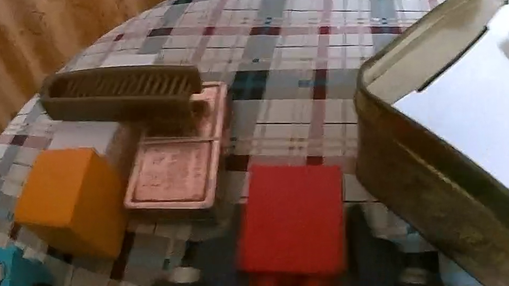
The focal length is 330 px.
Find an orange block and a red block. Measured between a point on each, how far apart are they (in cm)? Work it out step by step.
Orange block: pixel (71, 198), depth ~ 10.3 cm
Red block: pixel (292, 226), depth ~ 9.7 cm
Gap across the image ~ 8.6 cm
Depth gap = 10.3 - 9.7 = 0.6 cm
Straight-line distance = sqrt(gap across the image**2 + depth gap**2) = sqrt(8.6**2 + 0.6**2) = 8.6 cm
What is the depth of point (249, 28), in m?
0.22
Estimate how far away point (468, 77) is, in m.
0.16
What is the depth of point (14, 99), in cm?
60.1
